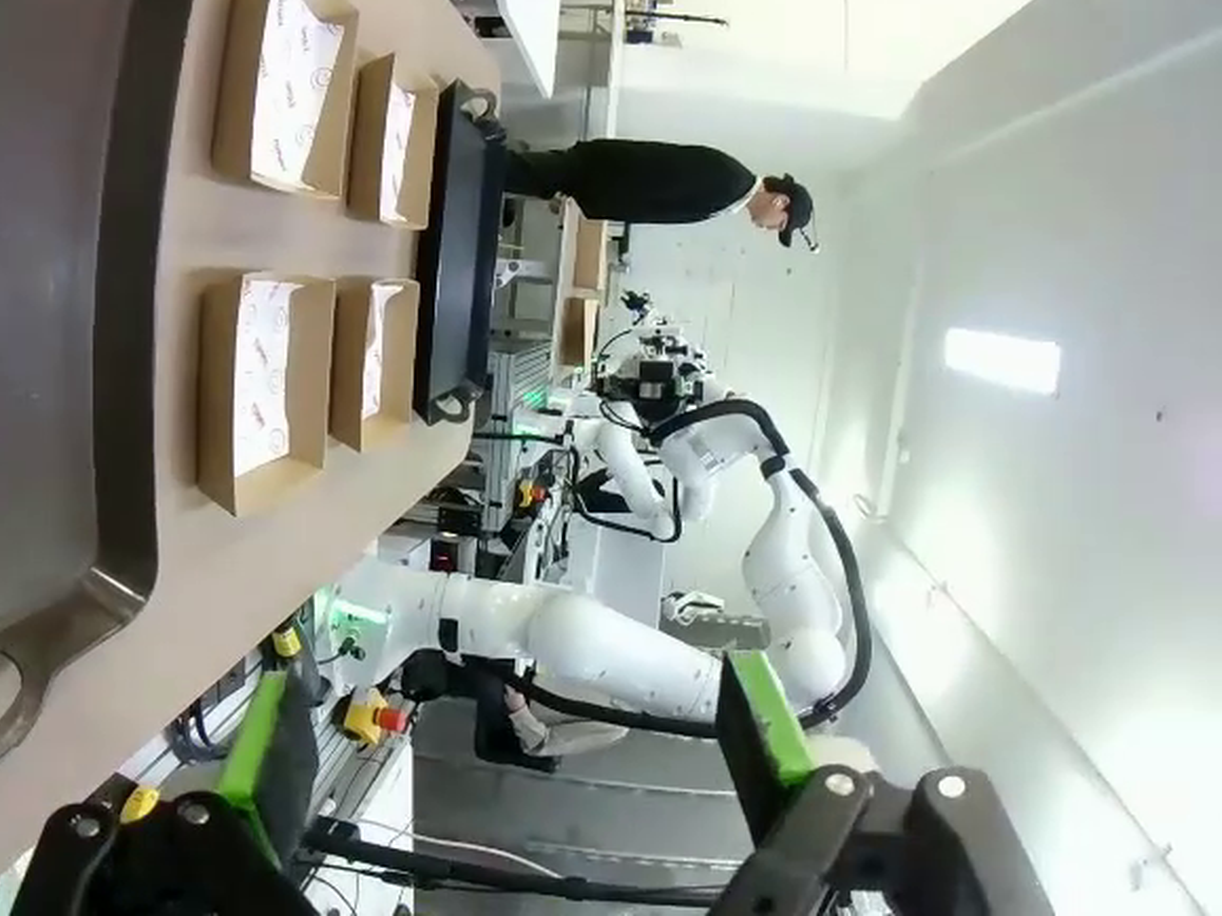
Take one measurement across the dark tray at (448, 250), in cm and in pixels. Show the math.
Actual size ~ 40.2 cm
Edge pixels: (442, 420), (472, 90)
Size in the image = sqrt((472 - 442)**2 + (420 - 90)**2) = 331 px
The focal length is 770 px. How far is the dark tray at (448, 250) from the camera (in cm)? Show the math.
Depth = focal length * actual size / size in the image = 770 * 40.2 / 331 = 93.5 cm
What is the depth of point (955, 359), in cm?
327.6
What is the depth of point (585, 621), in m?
1.002
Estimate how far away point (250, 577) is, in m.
0.518
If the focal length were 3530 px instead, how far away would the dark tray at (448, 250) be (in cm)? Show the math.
Depth = focal length * actual size / size in the image = 3530 * 40.2 / 331 = 428.7 cm
